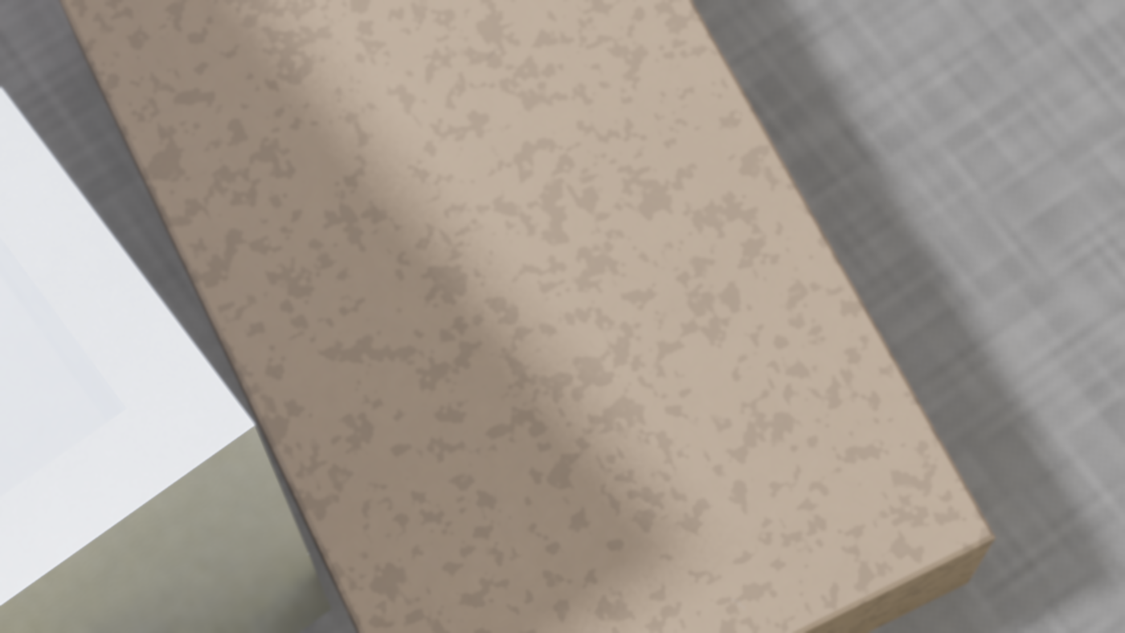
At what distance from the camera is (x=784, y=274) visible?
0.468 m

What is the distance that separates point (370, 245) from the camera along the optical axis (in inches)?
18.52

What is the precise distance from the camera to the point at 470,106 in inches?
18.87

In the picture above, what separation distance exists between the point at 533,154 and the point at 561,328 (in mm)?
35

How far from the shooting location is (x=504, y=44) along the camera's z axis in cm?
48.4

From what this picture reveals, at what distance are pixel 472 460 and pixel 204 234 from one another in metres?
0.066

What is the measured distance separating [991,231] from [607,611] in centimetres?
12.0

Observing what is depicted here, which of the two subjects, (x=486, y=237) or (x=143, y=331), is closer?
(x=143, y=331)

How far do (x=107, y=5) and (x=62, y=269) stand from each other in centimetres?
12.0

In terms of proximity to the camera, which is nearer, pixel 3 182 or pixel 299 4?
pixel 3 182

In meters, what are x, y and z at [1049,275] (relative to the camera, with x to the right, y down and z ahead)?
(0.096, -0.008, 0.506)

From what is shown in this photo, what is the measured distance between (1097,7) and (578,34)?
11.5cm

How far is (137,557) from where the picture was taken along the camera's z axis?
0.386 metres

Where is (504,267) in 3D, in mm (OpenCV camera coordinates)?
(-11, -9, 469)

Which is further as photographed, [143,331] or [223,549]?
[223,549]

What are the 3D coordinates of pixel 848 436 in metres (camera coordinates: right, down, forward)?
(0.051, 0.021, 0.458)

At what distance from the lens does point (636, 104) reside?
479 mm

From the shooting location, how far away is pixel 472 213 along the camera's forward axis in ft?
1.550

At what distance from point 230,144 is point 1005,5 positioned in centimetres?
16.3

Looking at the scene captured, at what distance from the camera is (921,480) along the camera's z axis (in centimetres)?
45.5

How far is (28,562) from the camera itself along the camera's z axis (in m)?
0.365

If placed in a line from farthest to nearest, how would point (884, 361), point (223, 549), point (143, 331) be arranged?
1. point (884, 361)
2. point (223, 549)
3. point (143, 331)

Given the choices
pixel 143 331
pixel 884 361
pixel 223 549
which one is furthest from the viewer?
pixel 884 361
